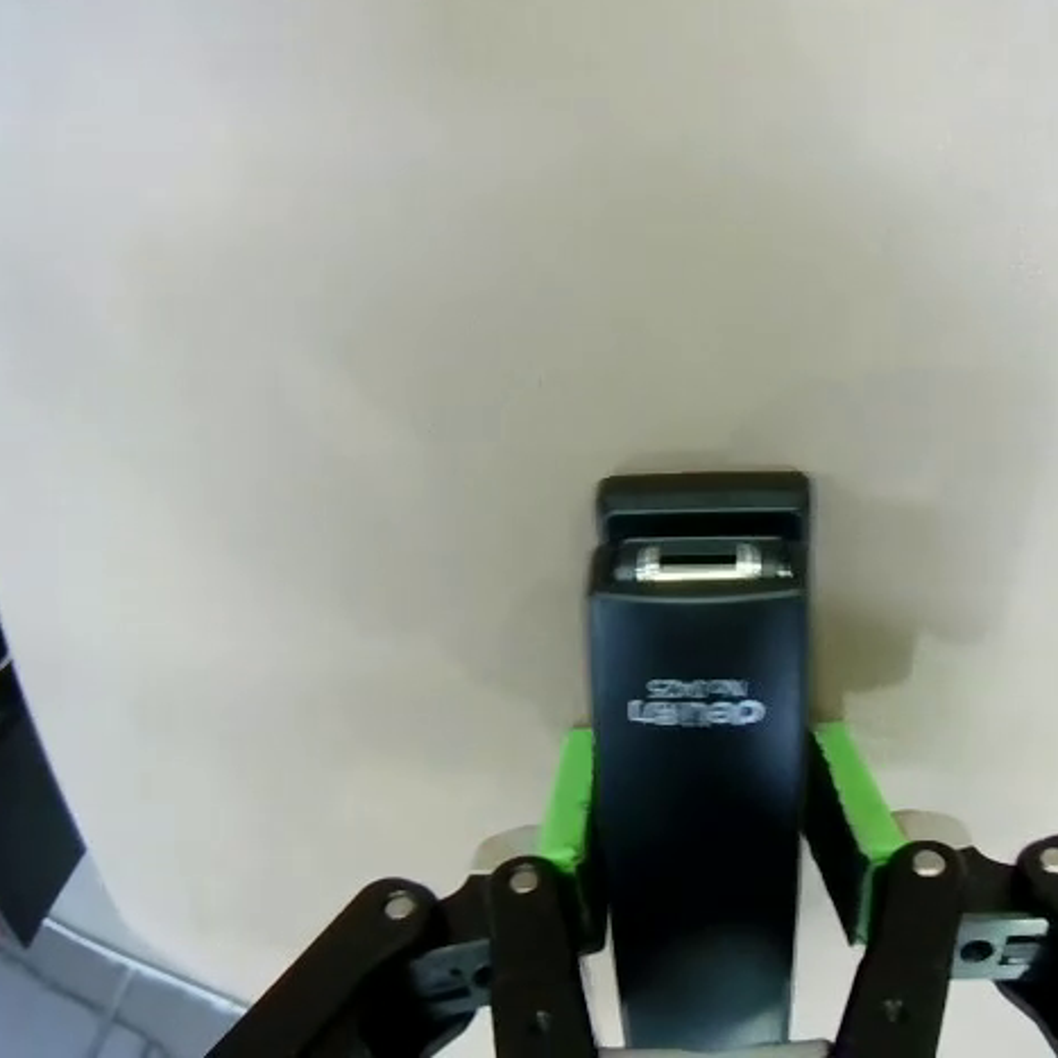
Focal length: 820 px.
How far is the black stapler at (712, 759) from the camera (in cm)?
10.6
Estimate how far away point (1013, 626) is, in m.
0.137
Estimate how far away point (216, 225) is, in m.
0.115
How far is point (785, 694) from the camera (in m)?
0.102
